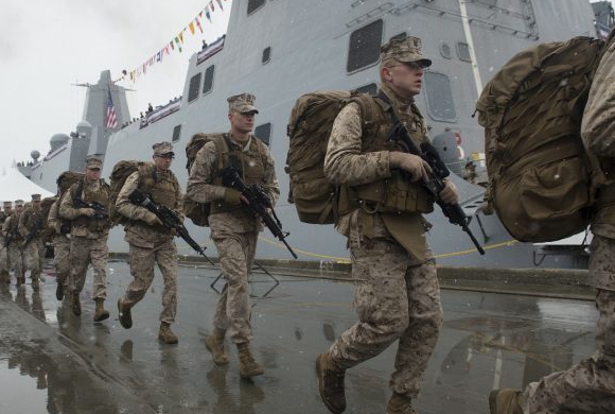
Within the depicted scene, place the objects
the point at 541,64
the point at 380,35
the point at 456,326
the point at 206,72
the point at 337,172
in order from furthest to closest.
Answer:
the point at 206,72 → the point at 380,35 → the point at 456,326 → the point at 337,172 → the point at 541,64

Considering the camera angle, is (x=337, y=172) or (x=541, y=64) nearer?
(x=541, y=64)

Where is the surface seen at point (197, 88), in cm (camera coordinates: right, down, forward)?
(-350, -376, 1777)

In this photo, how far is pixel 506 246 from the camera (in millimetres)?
9174

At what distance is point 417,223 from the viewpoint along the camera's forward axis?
286 cm

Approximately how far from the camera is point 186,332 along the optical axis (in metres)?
5.55

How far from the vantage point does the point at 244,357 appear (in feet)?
12.4

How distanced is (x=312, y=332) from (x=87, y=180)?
3.93 metres

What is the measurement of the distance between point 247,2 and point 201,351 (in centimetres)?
1304

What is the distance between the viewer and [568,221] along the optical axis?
1.96 metres

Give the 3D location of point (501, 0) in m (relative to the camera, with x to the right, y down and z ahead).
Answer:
(3.98, -4.25, 11.96)

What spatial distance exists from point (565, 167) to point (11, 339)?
519 centimetres

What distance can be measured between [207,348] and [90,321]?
2622 mm

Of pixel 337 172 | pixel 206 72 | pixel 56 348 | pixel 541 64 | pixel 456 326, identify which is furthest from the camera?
pixel 206 72

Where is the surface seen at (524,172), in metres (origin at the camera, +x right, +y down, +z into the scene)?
(0.76, -0.12, 2.04)

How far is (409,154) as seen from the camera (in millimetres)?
2685

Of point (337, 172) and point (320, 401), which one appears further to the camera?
point (320, 401)

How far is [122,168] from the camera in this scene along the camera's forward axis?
5975 millimetres

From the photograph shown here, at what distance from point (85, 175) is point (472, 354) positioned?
5.52 m

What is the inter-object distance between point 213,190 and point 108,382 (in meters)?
1.51

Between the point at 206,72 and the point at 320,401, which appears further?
the point at 206,72

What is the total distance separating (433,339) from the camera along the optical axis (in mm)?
2813

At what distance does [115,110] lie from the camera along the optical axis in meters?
30.9
